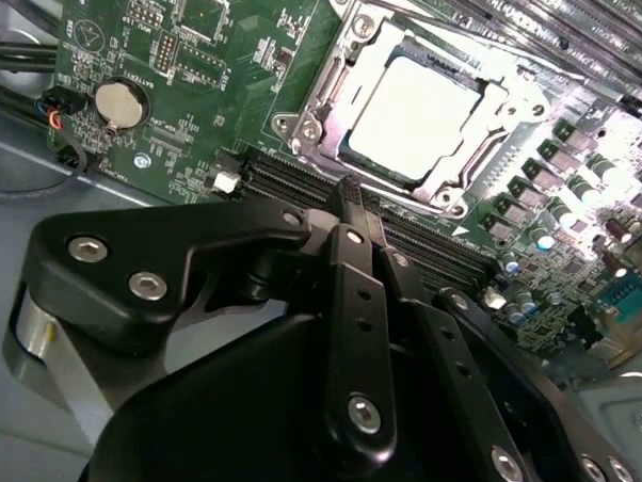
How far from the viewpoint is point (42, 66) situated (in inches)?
7.27

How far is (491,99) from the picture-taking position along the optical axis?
0.17m

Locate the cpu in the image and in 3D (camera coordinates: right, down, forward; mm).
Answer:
[422, 117], at (42, -51, 174)

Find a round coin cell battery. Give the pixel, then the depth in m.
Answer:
(119,103), 0.178 m

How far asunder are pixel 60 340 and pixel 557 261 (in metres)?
0.23

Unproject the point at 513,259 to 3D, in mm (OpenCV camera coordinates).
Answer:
(98, 9, 215)

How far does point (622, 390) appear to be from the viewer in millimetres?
202

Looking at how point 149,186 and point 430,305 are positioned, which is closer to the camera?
point 430,305

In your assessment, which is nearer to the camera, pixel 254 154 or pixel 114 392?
pixel 114 392

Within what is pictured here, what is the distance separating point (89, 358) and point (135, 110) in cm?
14.1

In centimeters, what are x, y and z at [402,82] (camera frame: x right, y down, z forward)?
(3.2, -6.3, 16.7)

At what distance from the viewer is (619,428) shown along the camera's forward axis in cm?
18.9

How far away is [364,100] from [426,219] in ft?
0.23

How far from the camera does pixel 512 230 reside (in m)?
0.21

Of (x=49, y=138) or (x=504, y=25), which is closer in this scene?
(x=504, y=25)

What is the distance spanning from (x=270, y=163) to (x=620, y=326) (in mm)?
206

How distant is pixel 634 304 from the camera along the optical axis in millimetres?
223

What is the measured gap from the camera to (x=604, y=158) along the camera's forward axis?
0.618 ft

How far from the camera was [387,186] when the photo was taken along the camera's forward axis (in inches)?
7.75

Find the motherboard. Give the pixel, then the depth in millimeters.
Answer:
(209, 79), 177 millimeters
